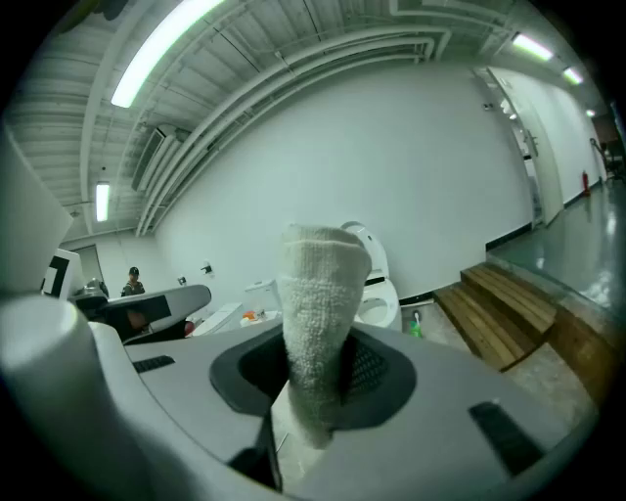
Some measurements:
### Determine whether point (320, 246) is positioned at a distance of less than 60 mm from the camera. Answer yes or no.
No.

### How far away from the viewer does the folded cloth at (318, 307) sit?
About 71 mm.

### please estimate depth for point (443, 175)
About 1010 mm.

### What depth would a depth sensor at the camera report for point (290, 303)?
About 75 mm.

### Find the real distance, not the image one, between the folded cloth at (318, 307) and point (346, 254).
About 31 mm.

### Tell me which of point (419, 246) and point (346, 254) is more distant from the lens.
Point (419, 246).

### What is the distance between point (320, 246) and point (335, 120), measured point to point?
About 1680 mm.

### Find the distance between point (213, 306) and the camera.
About 2250 mm.

